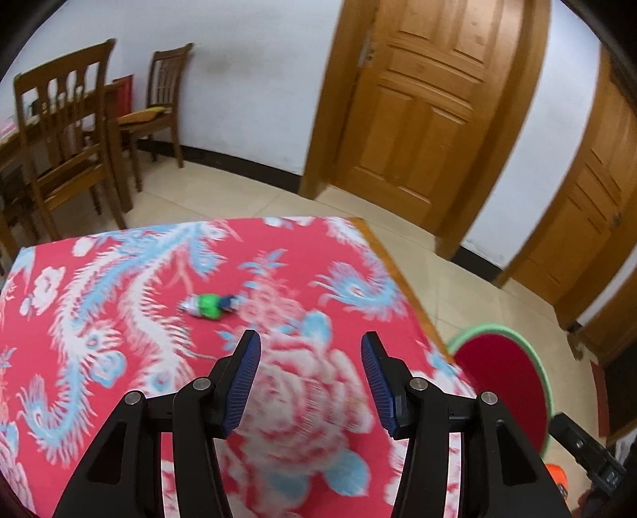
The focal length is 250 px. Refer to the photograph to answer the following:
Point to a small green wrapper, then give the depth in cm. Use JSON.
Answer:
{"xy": [210, 306], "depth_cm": 18.6}

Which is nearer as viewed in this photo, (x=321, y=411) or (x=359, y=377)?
(x=321, y=411)

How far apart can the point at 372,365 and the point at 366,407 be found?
0.332 feet

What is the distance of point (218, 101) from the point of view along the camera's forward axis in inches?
46.19

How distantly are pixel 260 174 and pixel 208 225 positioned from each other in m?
1.301

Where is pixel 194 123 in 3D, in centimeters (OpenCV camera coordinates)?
(-81.6, -102.8, 132.2)

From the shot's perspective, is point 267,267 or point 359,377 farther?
point 267,267

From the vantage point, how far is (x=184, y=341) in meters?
0.179

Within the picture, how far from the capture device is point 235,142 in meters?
1.352

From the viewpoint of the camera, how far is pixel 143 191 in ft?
4.039

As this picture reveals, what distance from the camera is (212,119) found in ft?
4.171

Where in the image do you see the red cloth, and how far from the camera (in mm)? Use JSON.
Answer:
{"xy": [131, 302], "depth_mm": 187}

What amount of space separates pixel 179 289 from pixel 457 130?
1.454m

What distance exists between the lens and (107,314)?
0.170 meters

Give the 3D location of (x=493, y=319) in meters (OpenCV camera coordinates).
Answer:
(0.979, 0.252, 1.052)

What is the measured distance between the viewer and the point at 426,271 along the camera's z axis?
119.1 centimetres

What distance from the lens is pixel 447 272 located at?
122.6 cm

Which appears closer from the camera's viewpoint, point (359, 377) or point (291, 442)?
point (291, 442)

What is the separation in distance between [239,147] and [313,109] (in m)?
0.557
